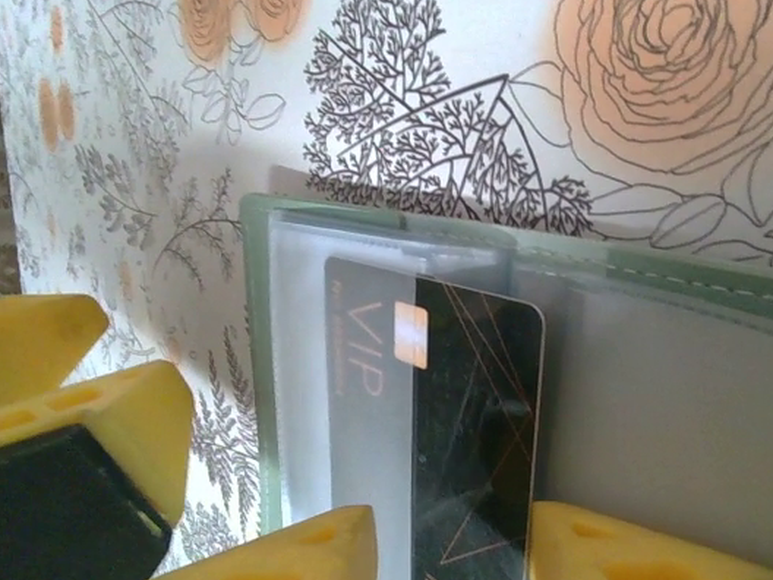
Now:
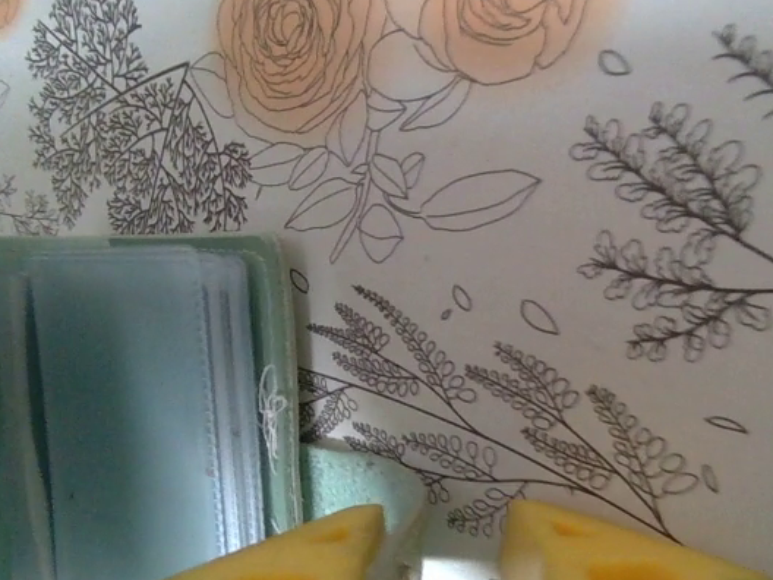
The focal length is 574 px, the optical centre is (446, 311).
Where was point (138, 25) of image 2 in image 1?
[441, 30]
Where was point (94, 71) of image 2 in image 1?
[381, 84]
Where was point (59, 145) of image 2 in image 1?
[335, 166]
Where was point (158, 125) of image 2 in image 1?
[460, 150]
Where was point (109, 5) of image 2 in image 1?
[404, 7]
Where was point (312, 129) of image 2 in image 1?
[700, 170]
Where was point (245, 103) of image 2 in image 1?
[589, 129]
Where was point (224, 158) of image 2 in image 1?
[551, 197]
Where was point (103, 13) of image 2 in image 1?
[396, 18]
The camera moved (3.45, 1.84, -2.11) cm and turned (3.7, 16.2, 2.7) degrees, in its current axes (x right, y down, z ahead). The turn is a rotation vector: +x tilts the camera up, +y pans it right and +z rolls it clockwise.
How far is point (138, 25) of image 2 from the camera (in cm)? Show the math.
In image 1: (441, 30)
Lens distortion: small
With the camera's turn undone = (441, 30) rotated by (-3.7, -16.2, -2.7) degrees = (264, 67)
Disparity in x = 264 - 138 = 126 px
Pixels from centre = 264 - 446 = -182 px
Depth = (focal length · move right - pixels from centre · move ahead) / disparity = (574 · 3.45 - (-182) · (-2.11)) / 126 = (1980.3 - 384.02) / 126 = 1596.28 / 126 = 12.7 cm
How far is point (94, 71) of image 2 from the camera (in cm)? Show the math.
In image 1: (381, 84)
Lens distortion: small
With the camera's turn undone = (381, 84) rotated by (-3.7, -16.2, -2.7) degrees = (199, 118)
Disparity in x = 199 - 94 = 105 px
Pixels from centre = 199 - 446 = -247 px
Depth = (focal length · move right - pixels from centre · move ahead) / disparity = (574 · 3.45 - (-247) · (-2.11)) / 105 = (1980.3 - 521.17) / 105 = 1459.13 / 105 = 13.9 cm
